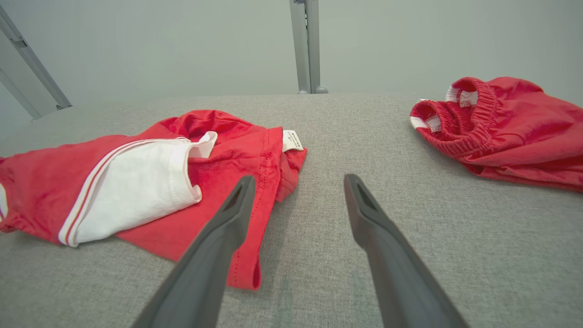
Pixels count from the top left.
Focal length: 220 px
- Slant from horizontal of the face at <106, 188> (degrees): 29
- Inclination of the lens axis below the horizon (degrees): 44
